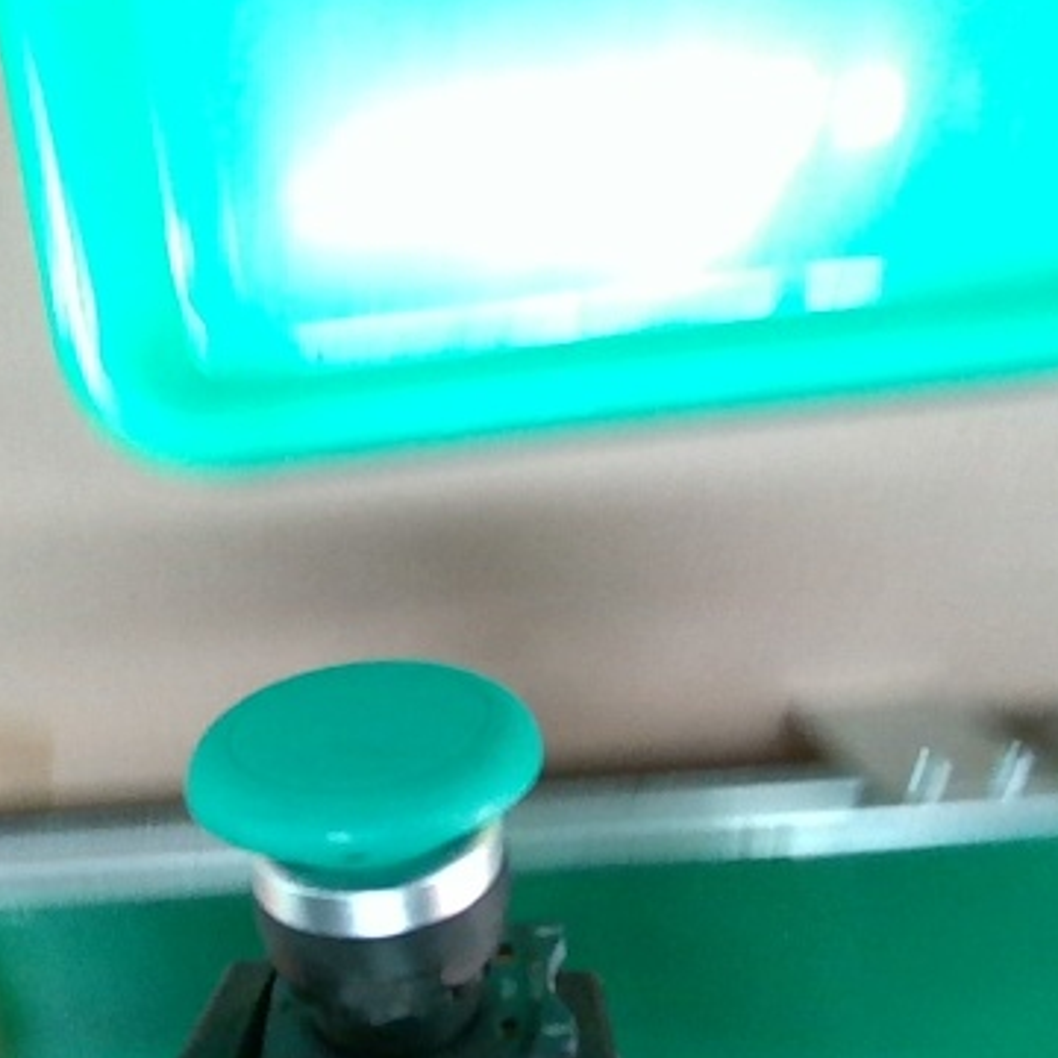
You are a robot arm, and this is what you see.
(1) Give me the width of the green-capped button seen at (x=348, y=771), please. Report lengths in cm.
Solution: approximately 3.7 cm
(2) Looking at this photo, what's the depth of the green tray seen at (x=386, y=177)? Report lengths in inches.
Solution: approximately 9.5 in
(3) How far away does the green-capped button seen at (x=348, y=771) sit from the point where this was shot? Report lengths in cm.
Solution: approximately 12.0 cm
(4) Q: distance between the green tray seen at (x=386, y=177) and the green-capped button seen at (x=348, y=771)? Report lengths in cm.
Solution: approximately 16.5 cm
